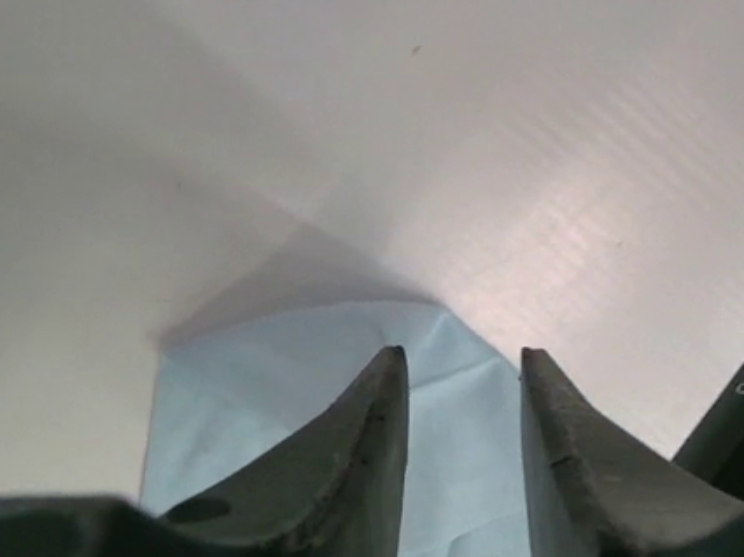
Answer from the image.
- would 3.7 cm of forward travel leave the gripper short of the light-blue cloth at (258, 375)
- No.
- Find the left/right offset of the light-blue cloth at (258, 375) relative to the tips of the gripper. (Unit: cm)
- 5.3 cm left.
